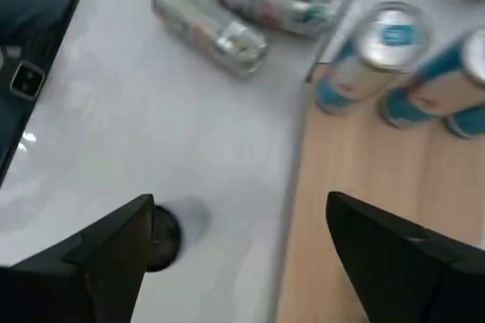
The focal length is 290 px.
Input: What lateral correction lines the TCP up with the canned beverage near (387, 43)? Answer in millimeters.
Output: Right by 116 millimeters
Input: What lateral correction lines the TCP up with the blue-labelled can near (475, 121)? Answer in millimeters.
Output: Right by 239 millimeters
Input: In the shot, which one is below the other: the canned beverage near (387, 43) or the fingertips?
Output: The fingertips
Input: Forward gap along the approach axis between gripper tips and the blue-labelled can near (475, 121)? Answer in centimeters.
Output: Approximately 17.5 centimeters
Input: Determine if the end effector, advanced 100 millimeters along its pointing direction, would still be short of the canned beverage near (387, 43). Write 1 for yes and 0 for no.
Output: 1
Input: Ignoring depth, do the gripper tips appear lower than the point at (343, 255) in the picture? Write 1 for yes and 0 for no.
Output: 0
